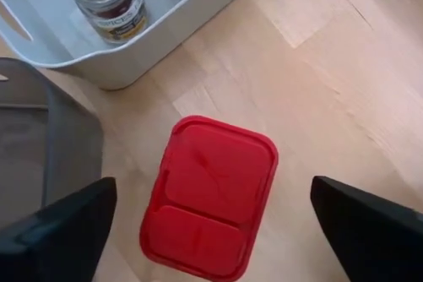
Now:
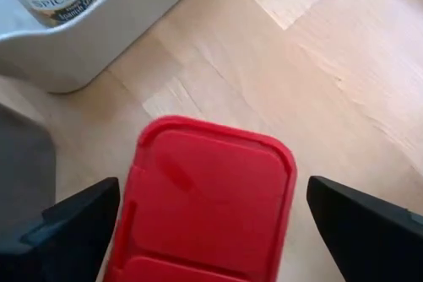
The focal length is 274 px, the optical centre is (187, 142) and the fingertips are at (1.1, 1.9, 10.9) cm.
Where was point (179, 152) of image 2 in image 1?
[198, 140]
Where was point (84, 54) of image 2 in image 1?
[133, 63]
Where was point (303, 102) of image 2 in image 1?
[304, 110]
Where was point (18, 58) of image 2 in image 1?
[89, 68]
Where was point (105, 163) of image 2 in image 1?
[139, 146]
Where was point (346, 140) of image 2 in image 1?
[338, 144]
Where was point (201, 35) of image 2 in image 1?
[223, 49]
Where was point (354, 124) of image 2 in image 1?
[346, 131]
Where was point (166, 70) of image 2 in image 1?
[193, 76]
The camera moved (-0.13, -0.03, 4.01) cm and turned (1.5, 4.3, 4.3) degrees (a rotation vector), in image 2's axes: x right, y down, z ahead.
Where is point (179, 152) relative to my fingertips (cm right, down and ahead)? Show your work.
Match in image 1: (198, 140)
Lens distortion: small
Without the rotation = (198, 140) rotated by (-1.5, -4.3, -4.3) degrees = (178, 147)
Shift in y = 147 - 152 = -5 px, too small to triangulate
Estimated depth ≈ 8.4 cm
Right of the camera = (x - centre x) * depth / focal length = (179 - 187) * 8.4 / 274 = -0.2 cm
Down from the camera = (y - centre y) * depth / focal length = (152 - 142) * 8.4 / 274 = 0.3 cm
From the fingertips = (right, down, depth) - fingertips = (-0.2, 0.3, 8.4) - (1.1, 1.9, 10.9) = (-1.3, -1.6, -2.5) cm
Between the fingers? no
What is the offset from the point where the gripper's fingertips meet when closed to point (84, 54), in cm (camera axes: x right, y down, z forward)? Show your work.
Match in image 1: (133, 63)
Lens distortion: small
Without the rotation = (133, 63) rotated by (-1.5, -4.3, -4.3) degrees = (106, 74)
Shift in x = 106 - 84 = 22 px
Pixels from centre = 106 - 187 = -81 px
Depth = (focal length * move right - pixels from centre * move ahead) / shift = (274 * (-0.13) - (-81) * 4.01) / 22 = (-35.62 - (-324.81)) / 22 = 289.19 / 22 = 13.1 cm
Right of the camera = (x - centre x) * depth / focal length = (84 - 187) * 13.1 / 274 = -4.9 cm
Down from the camera = (y - centre y) * depth / focal length = (54 - 142) * 13.1 / 274 = -4.2 cm
From the fingertips = (right, down, depth) - fingertips = (-4.9, -4.2, 13.1) - (1.1, 1.9, 10.9) = (-6.0, -6.1, 2.2) cm
Between the fingers? no
